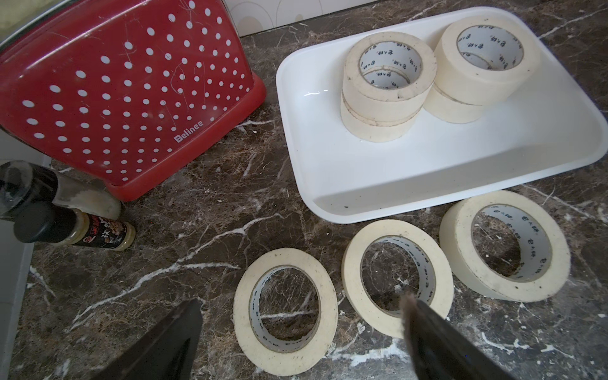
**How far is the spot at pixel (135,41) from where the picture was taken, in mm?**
202

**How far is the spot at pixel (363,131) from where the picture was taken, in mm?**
313

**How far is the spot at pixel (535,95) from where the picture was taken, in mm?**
290

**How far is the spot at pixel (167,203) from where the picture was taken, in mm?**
326

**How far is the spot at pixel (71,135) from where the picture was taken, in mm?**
218

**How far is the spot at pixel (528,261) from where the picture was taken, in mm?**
248

